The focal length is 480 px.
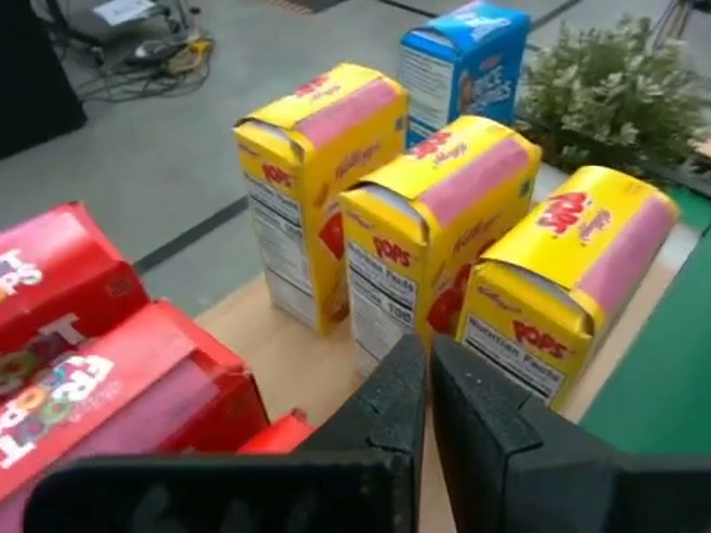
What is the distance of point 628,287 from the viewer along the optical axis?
0.14 metres

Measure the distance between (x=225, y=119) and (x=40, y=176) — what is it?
804 millimetres

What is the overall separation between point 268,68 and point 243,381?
2.78m

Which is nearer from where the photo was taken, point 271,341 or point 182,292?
point 271,341

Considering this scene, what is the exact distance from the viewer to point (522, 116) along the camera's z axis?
0.39m

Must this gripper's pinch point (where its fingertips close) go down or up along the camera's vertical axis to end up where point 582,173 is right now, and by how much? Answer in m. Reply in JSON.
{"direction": "up", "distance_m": 0.053}

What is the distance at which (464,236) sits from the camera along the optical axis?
0.17 meters

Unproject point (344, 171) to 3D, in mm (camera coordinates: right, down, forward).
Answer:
(-4, -41, 207)

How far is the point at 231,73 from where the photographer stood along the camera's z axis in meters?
2.61

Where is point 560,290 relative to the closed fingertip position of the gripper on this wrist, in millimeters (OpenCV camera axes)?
(40, -13, 21)

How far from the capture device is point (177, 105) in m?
2.40

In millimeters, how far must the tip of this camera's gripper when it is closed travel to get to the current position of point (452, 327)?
102

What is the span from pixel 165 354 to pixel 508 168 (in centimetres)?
12.9

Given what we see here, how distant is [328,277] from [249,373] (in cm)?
11.9

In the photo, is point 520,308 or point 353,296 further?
point 353,296

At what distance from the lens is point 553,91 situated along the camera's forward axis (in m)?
0.37

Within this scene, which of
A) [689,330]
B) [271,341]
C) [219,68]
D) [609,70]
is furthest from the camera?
[219,68]

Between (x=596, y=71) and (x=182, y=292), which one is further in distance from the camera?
(x=182, y=292)

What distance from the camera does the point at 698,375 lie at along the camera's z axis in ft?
1.32

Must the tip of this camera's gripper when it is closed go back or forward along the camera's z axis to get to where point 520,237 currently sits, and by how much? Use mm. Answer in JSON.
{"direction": "forward", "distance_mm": 35}

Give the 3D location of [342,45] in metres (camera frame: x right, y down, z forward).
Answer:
(-0.069, -1.288, 2.805)

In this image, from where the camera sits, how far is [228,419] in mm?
123

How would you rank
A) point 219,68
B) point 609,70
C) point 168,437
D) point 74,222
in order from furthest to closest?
point 219,68
point 609,70
point 74,222
point 168,437

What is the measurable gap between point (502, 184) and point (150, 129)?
2.39 meters

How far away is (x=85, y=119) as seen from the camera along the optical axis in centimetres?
226.9

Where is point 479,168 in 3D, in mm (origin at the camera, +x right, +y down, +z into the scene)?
(44, -35, 168)

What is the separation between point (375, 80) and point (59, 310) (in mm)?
153
